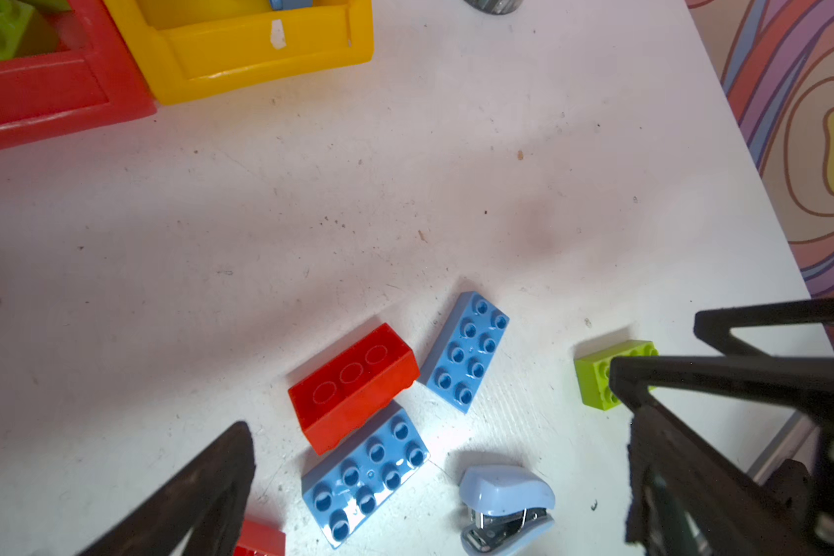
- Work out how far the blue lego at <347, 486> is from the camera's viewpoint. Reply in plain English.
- The depth is 16.8 cm.
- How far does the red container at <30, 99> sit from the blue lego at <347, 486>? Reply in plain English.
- Just about 21.3 cm.
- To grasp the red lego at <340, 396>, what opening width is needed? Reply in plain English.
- Somewhere near 3.6 cm.
